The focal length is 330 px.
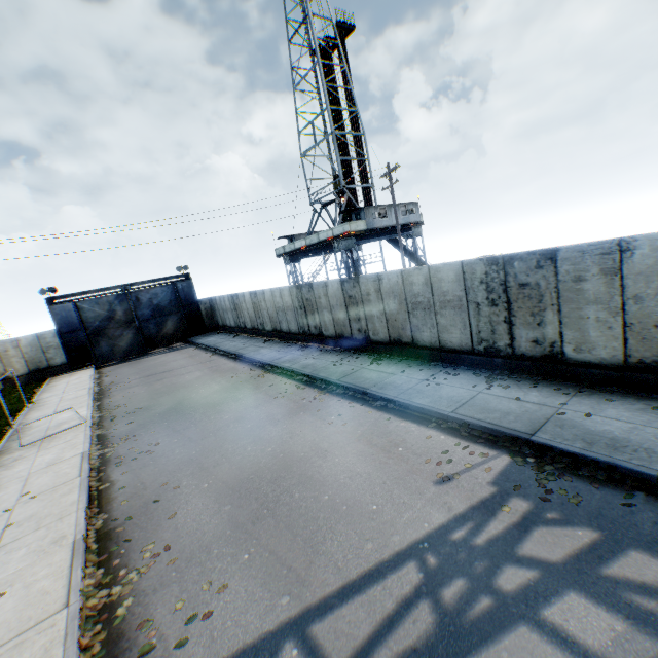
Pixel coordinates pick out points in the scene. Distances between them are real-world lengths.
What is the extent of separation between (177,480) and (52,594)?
2.97m

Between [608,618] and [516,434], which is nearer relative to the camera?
[608,618]

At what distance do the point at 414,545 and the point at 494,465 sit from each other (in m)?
2.39

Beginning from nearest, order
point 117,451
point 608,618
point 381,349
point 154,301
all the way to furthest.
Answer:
point 608,618
point 117,451
point 381,349
point 154,301

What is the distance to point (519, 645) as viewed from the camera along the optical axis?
3533 millimetres

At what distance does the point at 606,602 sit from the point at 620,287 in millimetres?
6133

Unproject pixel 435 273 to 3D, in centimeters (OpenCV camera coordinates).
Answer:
(349, -181, 1080)

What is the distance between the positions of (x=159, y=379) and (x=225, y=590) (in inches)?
629

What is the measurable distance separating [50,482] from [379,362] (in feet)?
35.4

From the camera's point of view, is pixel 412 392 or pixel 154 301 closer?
pixel 412 392

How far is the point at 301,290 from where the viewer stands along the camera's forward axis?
17891 millimetres

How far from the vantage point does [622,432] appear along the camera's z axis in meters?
6.17

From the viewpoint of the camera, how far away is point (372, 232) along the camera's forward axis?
28.9 metres

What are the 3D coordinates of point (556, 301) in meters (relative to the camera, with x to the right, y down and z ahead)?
(5.67, -0.68, 8.19)

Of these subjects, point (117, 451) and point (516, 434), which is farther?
point (117, 451)

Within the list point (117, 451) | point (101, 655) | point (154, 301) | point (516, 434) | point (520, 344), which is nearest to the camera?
point (101, 655)

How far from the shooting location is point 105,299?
92.4 ft

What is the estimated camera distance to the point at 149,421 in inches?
494

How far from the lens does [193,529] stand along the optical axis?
6.28 metres

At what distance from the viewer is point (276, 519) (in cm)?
609

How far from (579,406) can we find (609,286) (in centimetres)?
274

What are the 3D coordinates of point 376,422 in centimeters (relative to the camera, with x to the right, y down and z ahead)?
(129, 251, 887)

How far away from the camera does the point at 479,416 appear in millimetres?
7699
